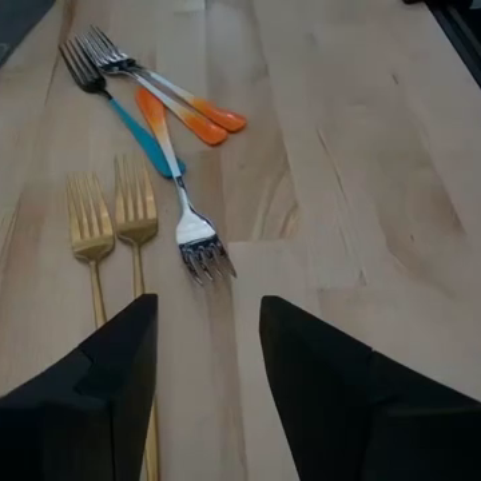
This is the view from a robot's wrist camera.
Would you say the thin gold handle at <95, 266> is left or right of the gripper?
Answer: left
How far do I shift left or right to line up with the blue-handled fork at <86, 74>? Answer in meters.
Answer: left by 0.089 meters
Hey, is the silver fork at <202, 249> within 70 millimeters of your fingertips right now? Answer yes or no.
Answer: no
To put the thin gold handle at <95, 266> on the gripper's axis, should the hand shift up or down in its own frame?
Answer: down
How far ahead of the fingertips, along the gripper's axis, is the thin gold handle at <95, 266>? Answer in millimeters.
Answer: 144 millimeters
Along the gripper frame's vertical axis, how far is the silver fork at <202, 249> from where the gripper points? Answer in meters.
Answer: down by 0.036 meters
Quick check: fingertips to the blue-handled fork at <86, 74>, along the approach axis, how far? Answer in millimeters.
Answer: 297 millimeters
